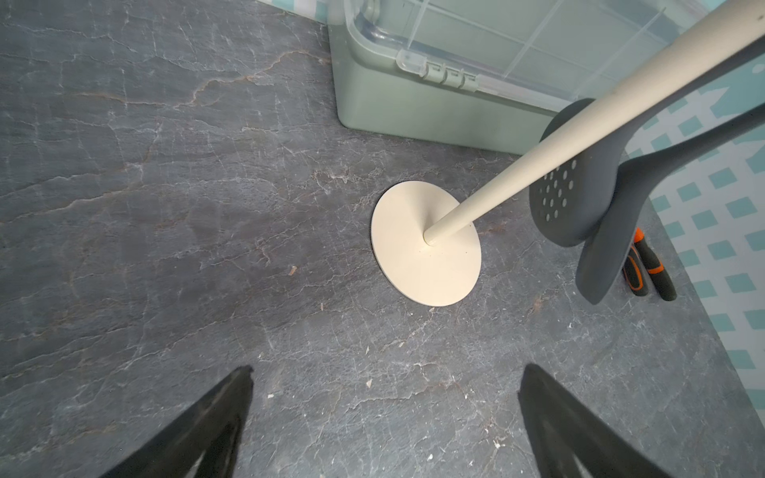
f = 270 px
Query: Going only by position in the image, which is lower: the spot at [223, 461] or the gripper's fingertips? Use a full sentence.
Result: In the image, the spot at [223, 461] appears lower than the gripper's fingertips.
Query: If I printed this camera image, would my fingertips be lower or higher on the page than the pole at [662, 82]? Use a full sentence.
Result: The fingertips are lower in the camera image.
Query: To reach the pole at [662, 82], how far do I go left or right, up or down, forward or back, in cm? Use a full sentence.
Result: The three-part move needed to put the fingertips on the pole at [662, 82] is 12.6 cm right, 9.0 cm up and 7.4 cm forward.
